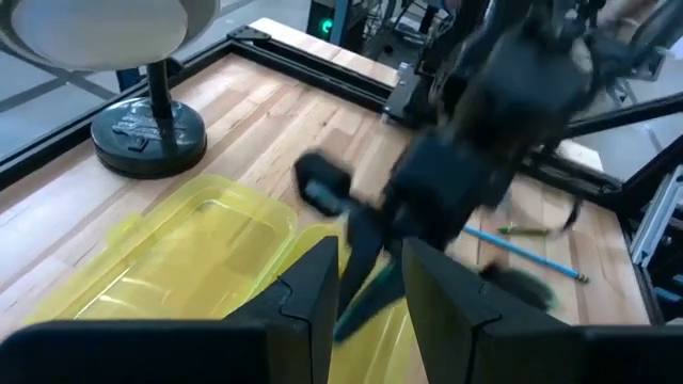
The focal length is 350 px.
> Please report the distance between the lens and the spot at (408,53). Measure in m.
2.42 meters
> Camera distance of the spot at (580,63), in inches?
8 inches
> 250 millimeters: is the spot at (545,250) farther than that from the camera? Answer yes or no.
Yes
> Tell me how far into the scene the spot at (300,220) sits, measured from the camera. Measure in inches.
16 inches
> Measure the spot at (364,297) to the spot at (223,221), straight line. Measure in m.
0.22 meters
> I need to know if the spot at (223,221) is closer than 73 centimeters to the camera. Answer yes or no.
Yes
